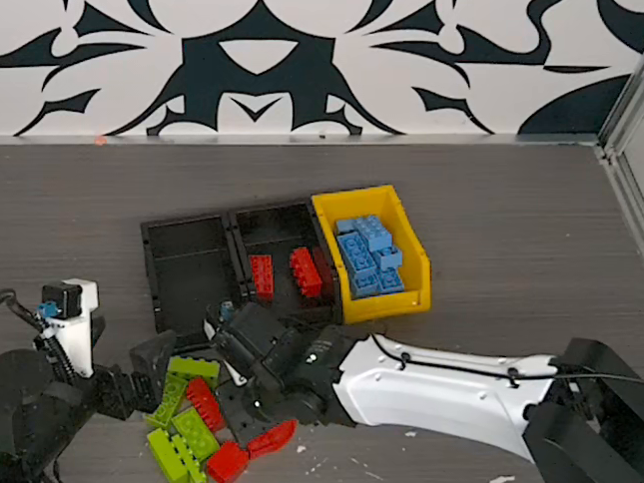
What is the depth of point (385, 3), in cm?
109.8
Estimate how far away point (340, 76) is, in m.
1.204
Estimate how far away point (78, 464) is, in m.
0.902
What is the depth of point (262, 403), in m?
0.767
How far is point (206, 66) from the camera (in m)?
1.177
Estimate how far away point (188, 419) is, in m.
0.929
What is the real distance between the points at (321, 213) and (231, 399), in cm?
33.9
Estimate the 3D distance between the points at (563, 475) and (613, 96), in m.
0.924
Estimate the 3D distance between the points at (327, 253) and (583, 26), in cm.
53.9
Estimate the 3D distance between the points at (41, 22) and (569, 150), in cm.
88.1
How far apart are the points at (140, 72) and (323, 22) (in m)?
0.291
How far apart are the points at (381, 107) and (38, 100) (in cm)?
56.2
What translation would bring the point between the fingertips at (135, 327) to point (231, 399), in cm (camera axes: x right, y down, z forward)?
10.5, 7.5, -1.8
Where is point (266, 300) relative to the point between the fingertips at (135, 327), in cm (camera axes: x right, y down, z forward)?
15.6, -0.9, 20.1
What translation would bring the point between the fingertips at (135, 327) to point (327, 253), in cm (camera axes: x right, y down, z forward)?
23.6, -7.4, 17.5
